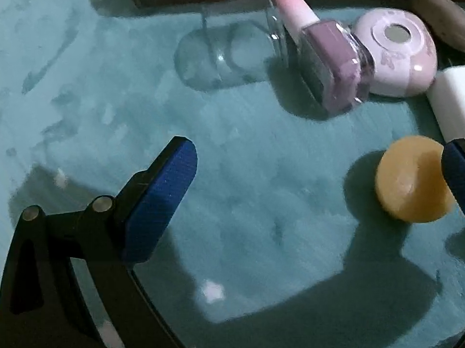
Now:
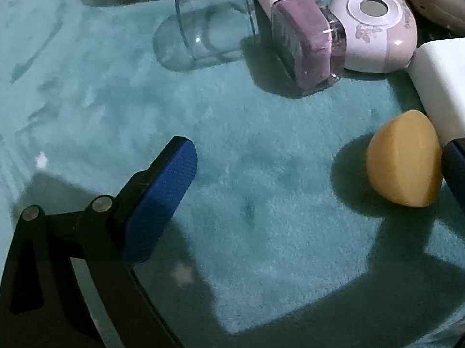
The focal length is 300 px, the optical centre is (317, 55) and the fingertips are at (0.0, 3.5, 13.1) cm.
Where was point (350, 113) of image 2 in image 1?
[372, 136]
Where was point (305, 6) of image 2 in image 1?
[334, 34]
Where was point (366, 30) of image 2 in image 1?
[391, 56]
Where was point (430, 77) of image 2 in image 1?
[450, 103]
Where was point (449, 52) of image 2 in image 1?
out of view
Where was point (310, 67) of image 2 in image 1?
[339, 93]
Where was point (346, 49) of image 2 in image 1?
[373, 76]
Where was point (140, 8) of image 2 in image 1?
[159, 22]
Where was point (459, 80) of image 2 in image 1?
out of view
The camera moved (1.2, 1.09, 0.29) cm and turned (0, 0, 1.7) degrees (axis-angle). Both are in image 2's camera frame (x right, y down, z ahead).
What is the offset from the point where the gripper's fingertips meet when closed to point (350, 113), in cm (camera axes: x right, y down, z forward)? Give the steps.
Match in image 1: (372, 136)
Lens distortion: too large to triangulate
Depth: about 13.0 cm
Right of the camera = (x - centre x) * depth / focal length = (350 - 317) * 13.0 / 300 = 1.4 cm
Down from the camera = (y - centre y) * depth / focal length = (113 - 55) * 13.0 / 300 = 2.5 cm
From the fingertips = (right, down, depth) - fingertips = (1.4, 2.5, 13.0) - (0.0, 3.5, 13.1) = (1.4, -1.0, -0.1) cm
Between the fingers? yes
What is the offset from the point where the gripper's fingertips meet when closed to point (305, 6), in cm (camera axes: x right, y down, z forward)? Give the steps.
Match in image 1: (334, 34)
Lens distortion: small
Without the rotation = (334, 34) rotated by (0, 0, -1.7) degrees = (333, 34)
Shift in x = 333 - 305 = 28 px
Pixels from centre = 333 - 317 = 16 px
Depth = (focal length * move right - pixels from centre * move ahead) / shift = (300 * 1.2 - 16 * 0.29) / 28 = (360 - 4.64) / 28 = 355.36 / 28 = 12.7 cm
Right of the camera = (x - centre x) * depth / focal length = (305 - 317) * 12.7 / 300 = -0.5 cm
Down from the camera = (y - centre y) * depth / focal length = (6 - 55) * 12.7 / 300 = -2.1 cm
From the fingertips = (right, down, depth) - fingertips = (-0.5, -2.1, 12.7) - (0.0, 3.5, 13.1) = (-0.5, -5.6, -0.4) cm
Between the fingers? no
